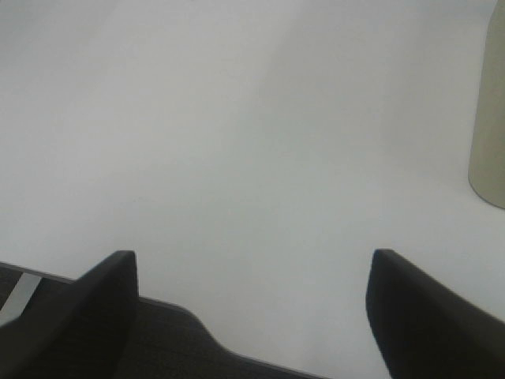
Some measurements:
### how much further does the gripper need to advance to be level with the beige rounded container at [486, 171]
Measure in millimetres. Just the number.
231

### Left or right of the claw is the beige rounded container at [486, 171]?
right

